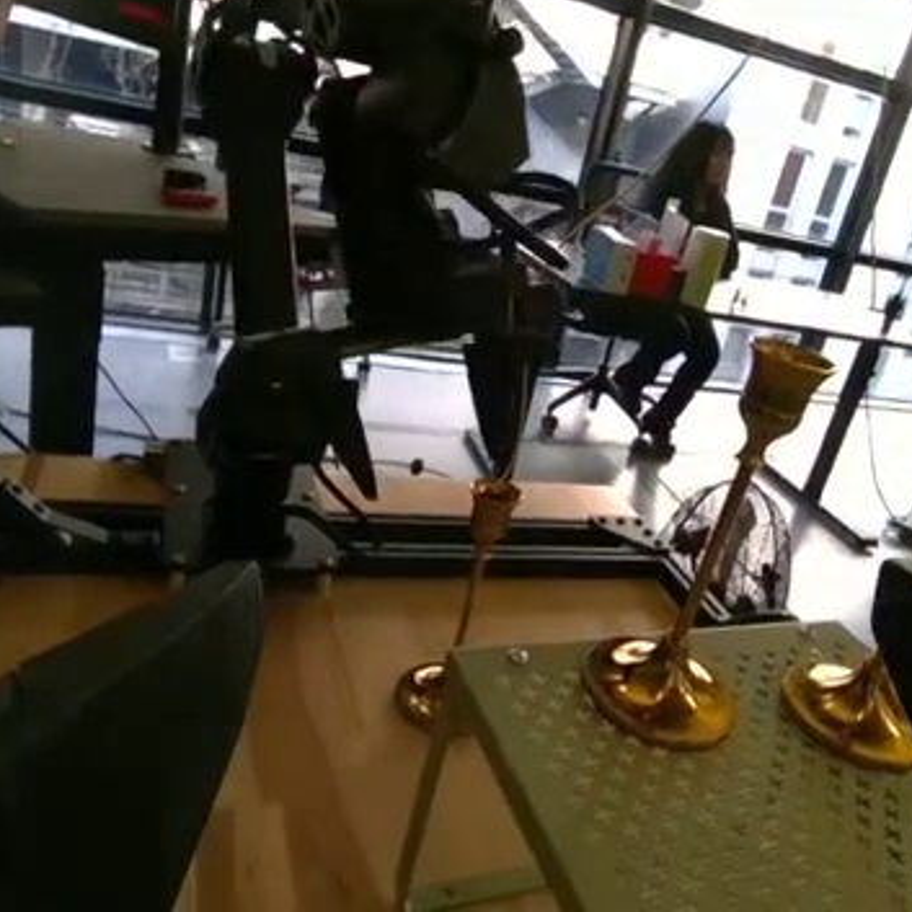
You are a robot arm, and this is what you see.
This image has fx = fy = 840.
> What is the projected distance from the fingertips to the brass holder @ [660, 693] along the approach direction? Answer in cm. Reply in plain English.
For the fingertips to be even with the brass holder @ [660, 693], the arm must advance 19.3 cm.
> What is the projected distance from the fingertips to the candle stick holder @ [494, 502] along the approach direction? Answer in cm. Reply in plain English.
For the fingertips to be even with the candle stick holder @ [494, 502], the arm must advance 35.5 cm.
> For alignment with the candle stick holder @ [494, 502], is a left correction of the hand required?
Yes.
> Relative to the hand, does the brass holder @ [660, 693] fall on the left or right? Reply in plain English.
To bring the tool in line with the brass holder @ [660, 693], nudge it right.
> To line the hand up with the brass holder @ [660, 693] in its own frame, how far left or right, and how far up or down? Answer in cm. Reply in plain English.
The sideways and vertical offset from the gripper's axis to the brass holder @ [660, 693] is 5.2 cm right and 16.3 cm down.
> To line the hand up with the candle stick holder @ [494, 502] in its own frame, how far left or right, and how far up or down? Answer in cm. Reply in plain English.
To center the candle stick holder @ [494, 502] on the tool axis, the gripper moves 1.9 cm left and 14.9 cm down.
